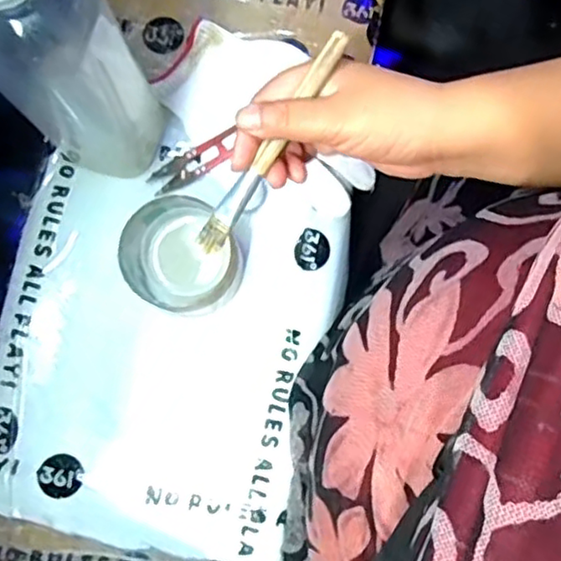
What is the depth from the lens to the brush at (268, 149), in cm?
38.2
